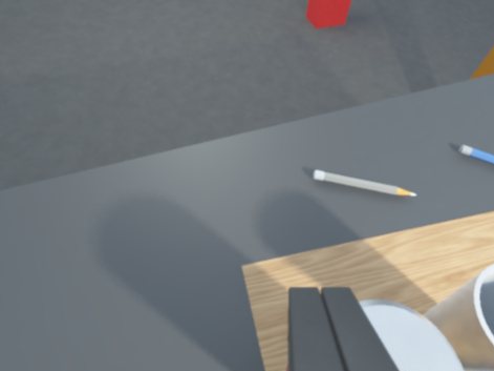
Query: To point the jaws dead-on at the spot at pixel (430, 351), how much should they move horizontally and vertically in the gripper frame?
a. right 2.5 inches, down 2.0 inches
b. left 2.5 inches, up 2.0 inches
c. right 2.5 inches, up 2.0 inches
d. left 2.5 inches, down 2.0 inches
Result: a. right 2.5 inches, down 2.0 inches
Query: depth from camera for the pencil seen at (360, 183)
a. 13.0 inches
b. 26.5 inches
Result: a. 13.0 inches
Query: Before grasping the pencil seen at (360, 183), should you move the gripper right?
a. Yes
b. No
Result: a. Yes
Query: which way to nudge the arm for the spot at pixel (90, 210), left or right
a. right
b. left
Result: b. left
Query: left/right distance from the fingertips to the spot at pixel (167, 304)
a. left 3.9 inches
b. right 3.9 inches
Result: a. left 3.9 inches
